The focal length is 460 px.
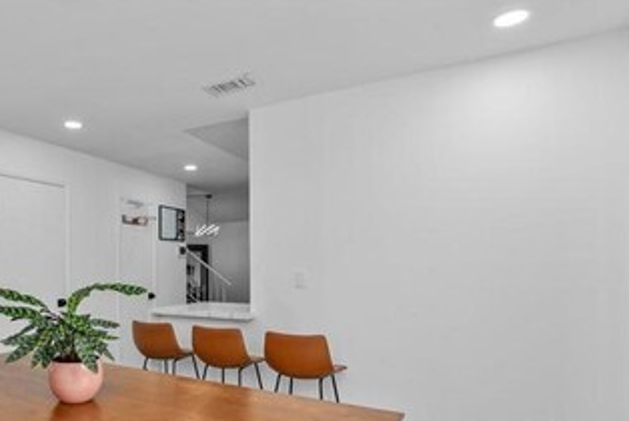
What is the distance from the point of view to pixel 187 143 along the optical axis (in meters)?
4.38

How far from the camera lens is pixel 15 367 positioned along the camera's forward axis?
1.95 m

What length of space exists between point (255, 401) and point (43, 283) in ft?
10.0

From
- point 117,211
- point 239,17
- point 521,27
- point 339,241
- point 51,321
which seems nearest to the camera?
point 51,321

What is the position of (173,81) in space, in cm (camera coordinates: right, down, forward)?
(-93, -81, 293)

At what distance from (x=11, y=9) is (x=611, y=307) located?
10.8ft

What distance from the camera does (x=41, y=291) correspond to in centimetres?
370

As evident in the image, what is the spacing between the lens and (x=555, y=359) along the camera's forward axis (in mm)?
2835

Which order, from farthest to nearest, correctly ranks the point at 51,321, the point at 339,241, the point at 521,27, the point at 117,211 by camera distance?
the point at 117,211
the point at 339,241
the point at 521,27
the point at 51,321

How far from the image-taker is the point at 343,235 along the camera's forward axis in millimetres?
3272

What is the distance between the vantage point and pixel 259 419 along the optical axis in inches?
59.4

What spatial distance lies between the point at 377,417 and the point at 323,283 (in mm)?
1633

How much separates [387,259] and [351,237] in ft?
0.89

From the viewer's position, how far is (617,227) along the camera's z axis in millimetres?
2845

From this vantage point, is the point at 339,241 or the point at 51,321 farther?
the point at 339,241

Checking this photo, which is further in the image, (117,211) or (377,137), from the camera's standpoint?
(117,211)

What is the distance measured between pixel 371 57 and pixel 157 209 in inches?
140

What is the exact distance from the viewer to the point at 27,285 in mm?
3564

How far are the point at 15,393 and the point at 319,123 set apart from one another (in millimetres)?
2559

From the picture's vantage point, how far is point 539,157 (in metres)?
2.99

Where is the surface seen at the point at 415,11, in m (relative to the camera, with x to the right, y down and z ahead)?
(0.40, -0.89, 2.47)

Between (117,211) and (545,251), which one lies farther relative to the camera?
(117,211)

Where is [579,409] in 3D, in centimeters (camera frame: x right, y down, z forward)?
(132, 108, 277)
